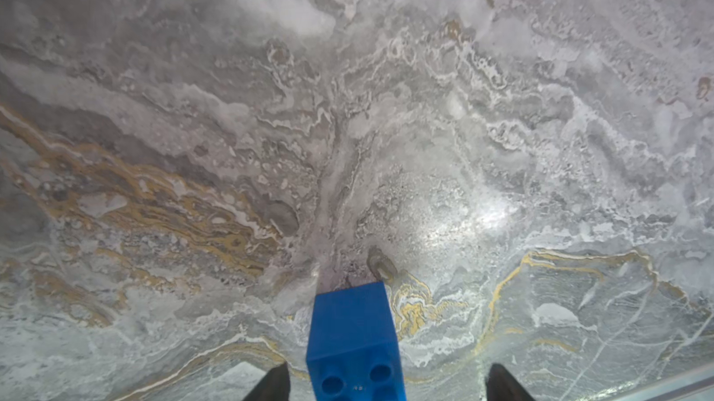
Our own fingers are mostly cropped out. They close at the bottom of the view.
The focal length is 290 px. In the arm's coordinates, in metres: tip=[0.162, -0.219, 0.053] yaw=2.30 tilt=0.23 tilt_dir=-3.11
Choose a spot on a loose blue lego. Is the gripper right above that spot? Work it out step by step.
Loose blue lego: at (353, 354)
Going straight down, the gripper lands at: (383, 371)
Gap right in the picture ≈ -0.010 m
Gap up in the picture ≈ 0.006 m
Picture right, in the arm's axes = (cos(yaw), sin(yaw)) = (cos(2.30), sin(2.30)) = (-0.666, 0.746)
Picture up, in the arm's axes = (-sin(yaw), cos(yaw)) = (-0.746, -0.666)
Move = gap right × picture right + gap up × picture up = -0.010 × (-0.666, 0.746) + 0.006 × (-0.746, -0.666) = (0.002, -0.011) m
New position = tip + move = (0.162, -0.219) + (0.002, -0.011) = (0.164, -0.230) m
Distance to move = √(0.002² + (-0.011)²) = 0.011 m
Lined up (within 0.02 m)? 0.011 < 0.02, so yes
